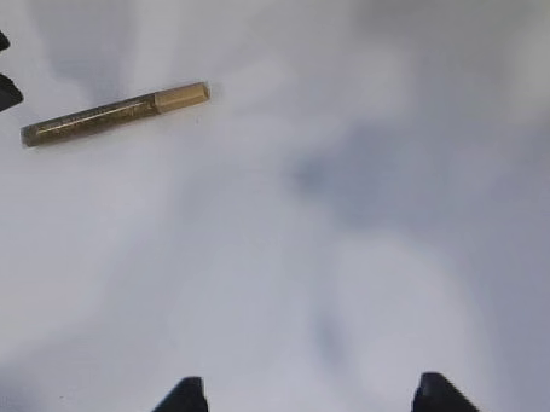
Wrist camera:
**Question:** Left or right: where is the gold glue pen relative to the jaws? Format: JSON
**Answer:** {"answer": "left"}

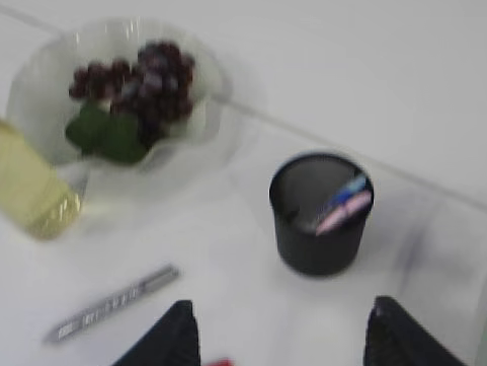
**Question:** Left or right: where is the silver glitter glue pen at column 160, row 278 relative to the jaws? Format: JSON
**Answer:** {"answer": "left"}

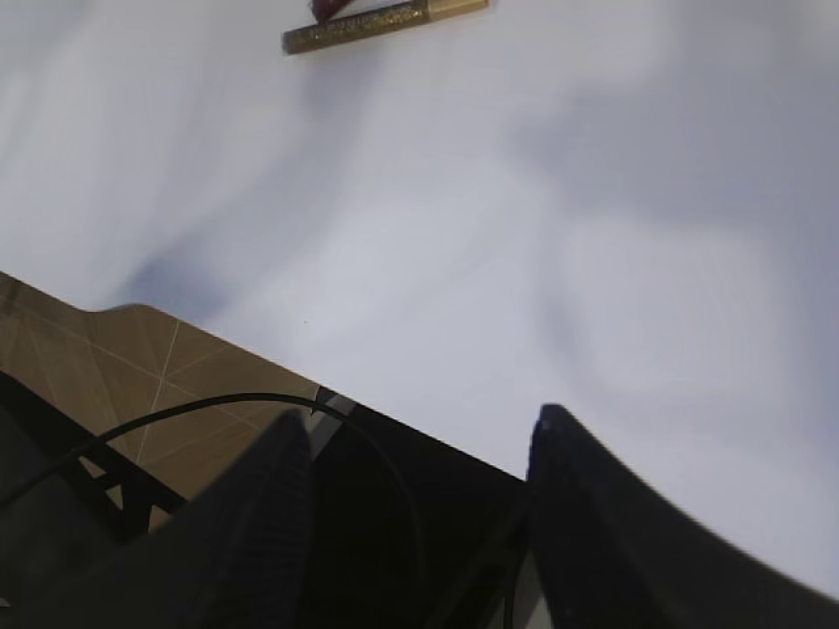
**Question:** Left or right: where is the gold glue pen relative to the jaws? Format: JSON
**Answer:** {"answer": "left"}

